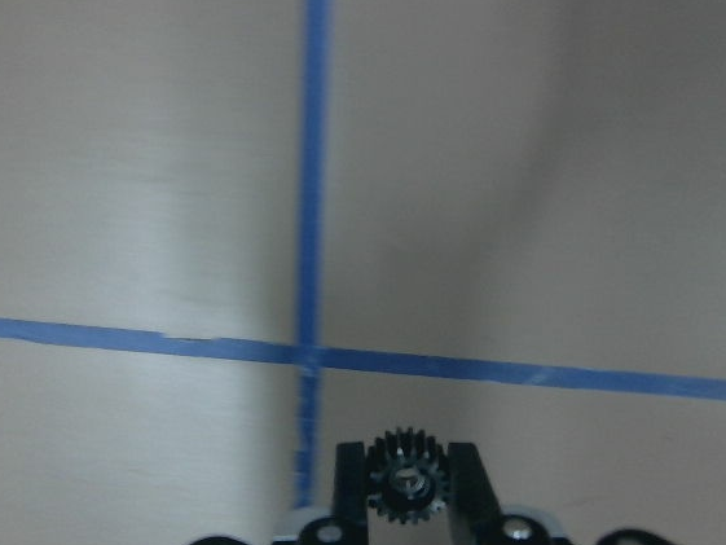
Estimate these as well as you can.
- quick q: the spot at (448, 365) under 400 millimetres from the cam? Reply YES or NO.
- YES
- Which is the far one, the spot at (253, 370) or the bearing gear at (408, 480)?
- The spot at (253, 370)
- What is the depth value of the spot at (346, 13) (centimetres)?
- ~23.6 centimetres
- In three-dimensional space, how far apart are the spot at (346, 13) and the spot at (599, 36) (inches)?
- ~4.0 inches
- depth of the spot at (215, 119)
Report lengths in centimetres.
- ~24.9 centimetres
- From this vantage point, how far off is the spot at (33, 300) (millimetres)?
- ~273 millimetres
